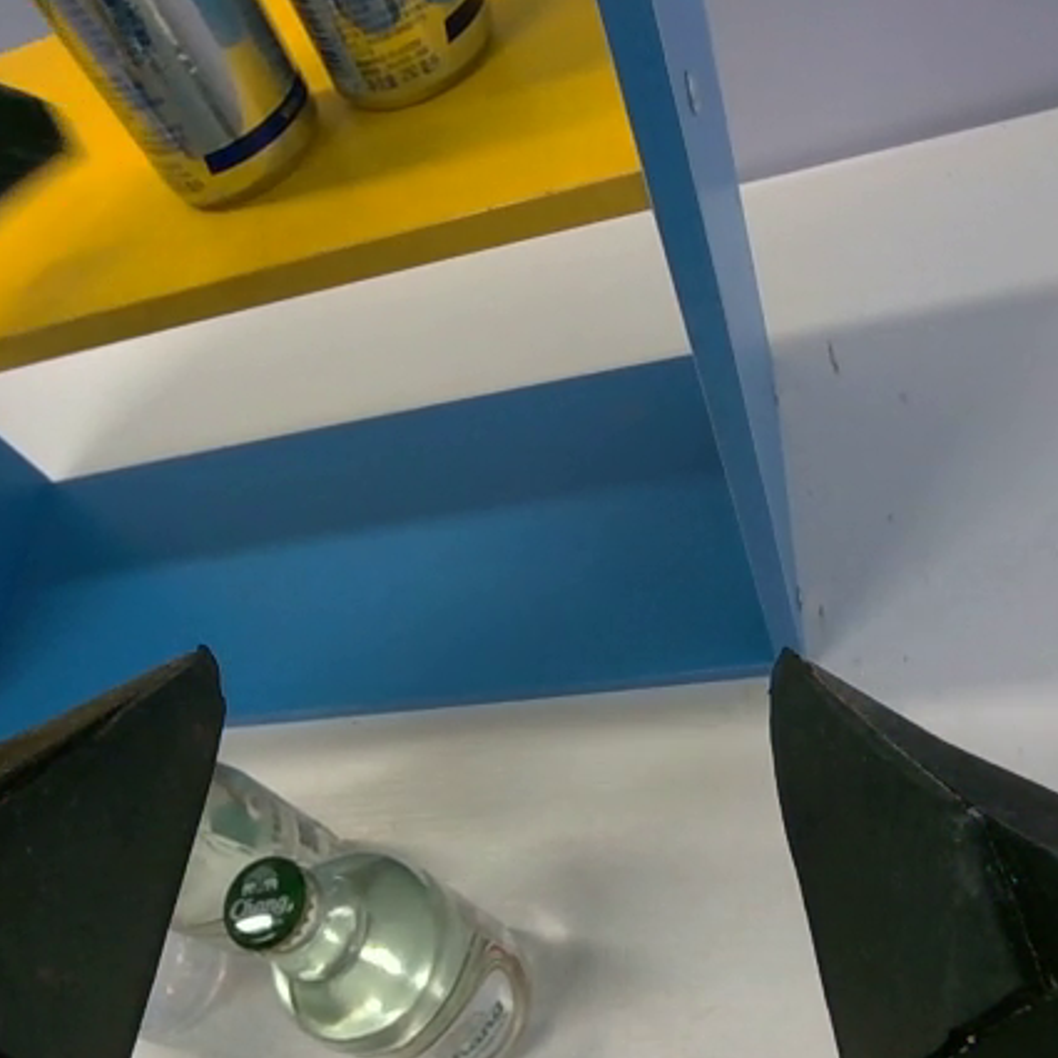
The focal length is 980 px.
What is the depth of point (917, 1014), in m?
0.092
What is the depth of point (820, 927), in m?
0.122
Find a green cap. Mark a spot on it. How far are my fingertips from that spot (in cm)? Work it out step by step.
Where the fingertips would meet: pixel (490, 682), depth ≈ 14.9 cm
Green cap: pixel (265, 907), depth ≈ 28.0 cm
Forward = object depth - fingertip depth = 28.0 - 14.9 = 13.1 cm
Right of the fingertips ≈ -7.0 cm
Down from the fingertips ≈ 8.1 cm
Total distance = √(forward² + right² + down²) = √(13.1² + (-7.0)² + 8.1²) = 16.9 cm
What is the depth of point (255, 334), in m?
0.718
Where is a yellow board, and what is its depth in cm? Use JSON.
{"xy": [93, 255], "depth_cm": 29.9}
